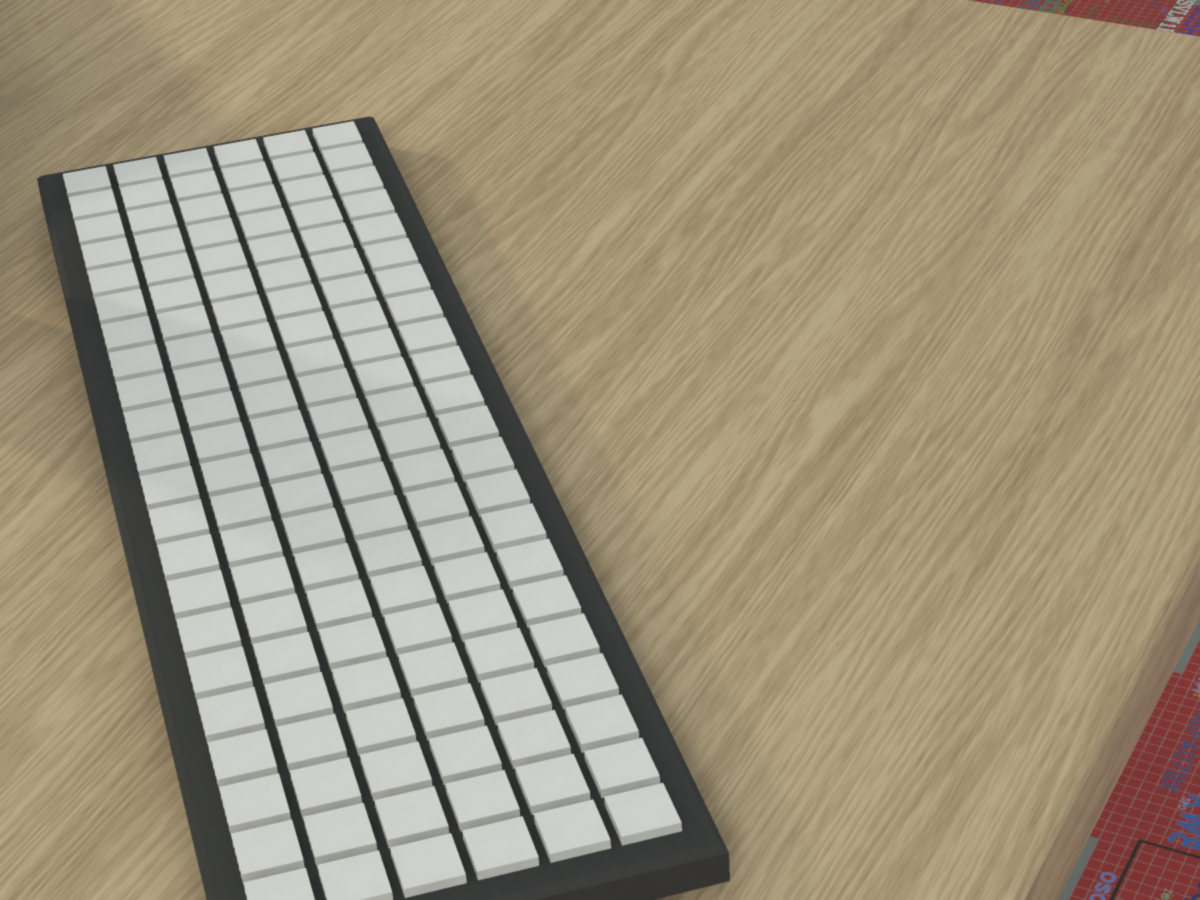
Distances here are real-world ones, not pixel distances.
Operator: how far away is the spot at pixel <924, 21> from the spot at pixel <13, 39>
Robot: The direct distance between the spot at pixel <13, 39> and the spot at pixel <924, 21> works out to 38.5 centimetres.
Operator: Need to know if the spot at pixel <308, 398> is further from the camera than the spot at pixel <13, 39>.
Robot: no
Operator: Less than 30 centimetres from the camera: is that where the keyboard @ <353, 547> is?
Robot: no
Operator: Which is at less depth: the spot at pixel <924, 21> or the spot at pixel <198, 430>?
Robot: Comparing how far the spot at pixel <924, 21> and the spot at pixel <198, 430> are from the camera, the nearer is the spot at pixel <198, 430>.
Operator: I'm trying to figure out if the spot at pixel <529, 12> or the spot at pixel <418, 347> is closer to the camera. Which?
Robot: The spot at pixel <529, 12> and the spot at pixel <418, 347> differ in depth, and the closer of them is the spot at pixel <418, 347>.
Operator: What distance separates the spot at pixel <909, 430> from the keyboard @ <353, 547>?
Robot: The distance of the spot at pixel <909, 430> from the keyboard @ <353, 547> is about 18.6 centimetres.
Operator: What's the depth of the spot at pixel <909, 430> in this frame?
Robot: The spot at pixel <909, 430> appears at a camera distance of 84.8 centimetres.
